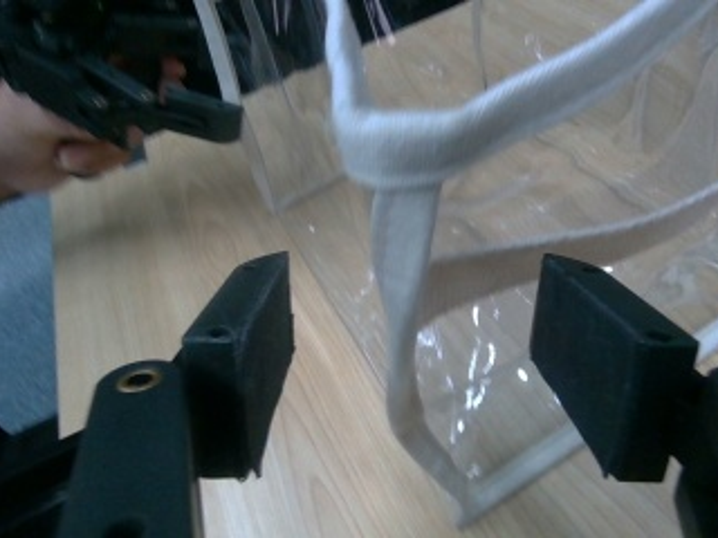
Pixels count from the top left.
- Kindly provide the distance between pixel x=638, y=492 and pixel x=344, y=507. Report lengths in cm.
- 13.1 centimeters.
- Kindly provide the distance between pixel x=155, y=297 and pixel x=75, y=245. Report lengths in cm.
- 10.5 centimeters.
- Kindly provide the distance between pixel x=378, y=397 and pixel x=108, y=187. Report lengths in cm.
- 31.3 centimeters.
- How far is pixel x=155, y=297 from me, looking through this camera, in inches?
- 13.2 inches.
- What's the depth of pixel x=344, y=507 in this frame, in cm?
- 23.0 centimeters.
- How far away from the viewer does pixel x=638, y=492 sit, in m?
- 0.210 meters.
